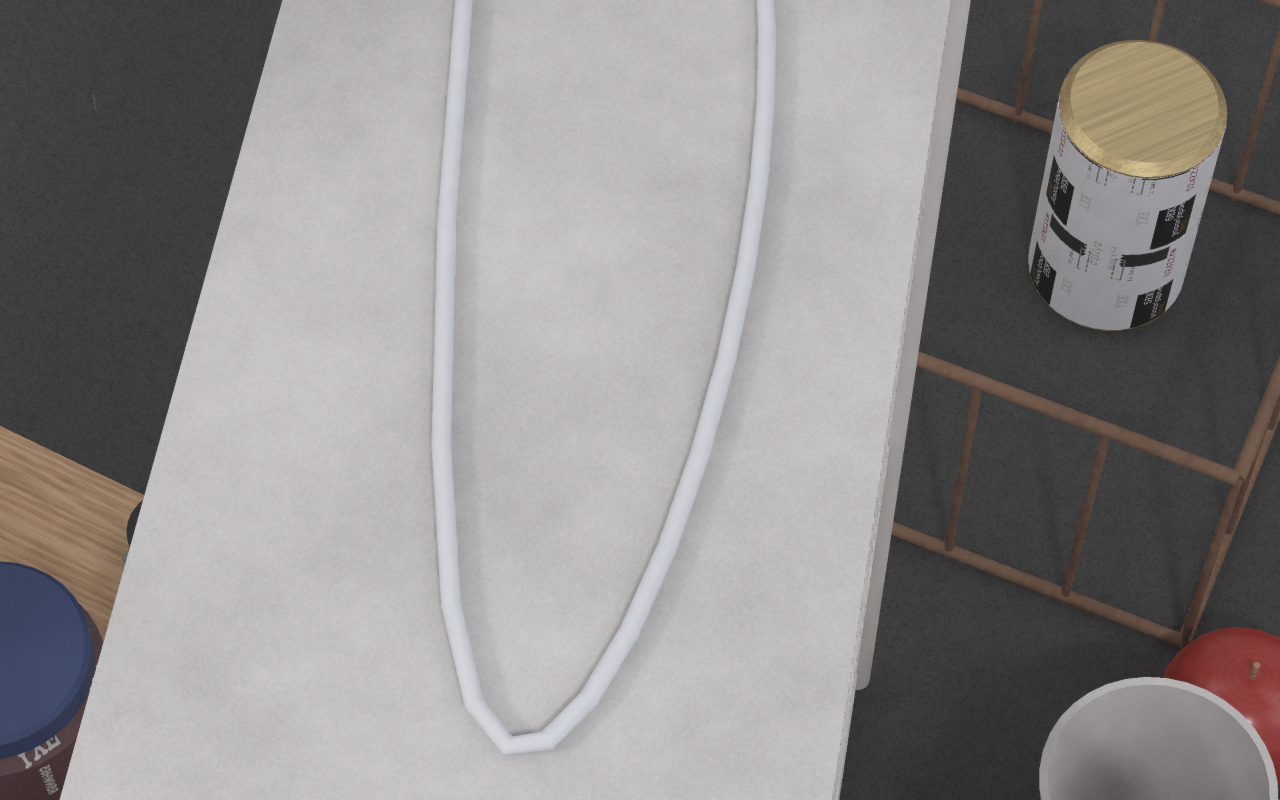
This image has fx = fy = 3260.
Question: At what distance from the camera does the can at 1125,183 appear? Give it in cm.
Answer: 127 centimeters

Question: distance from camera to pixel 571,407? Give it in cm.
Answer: 71 centimeters

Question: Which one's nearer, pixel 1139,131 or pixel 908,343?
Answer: pixel 908,343

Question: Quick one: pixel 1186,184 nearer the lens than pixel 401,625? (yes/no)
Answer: no

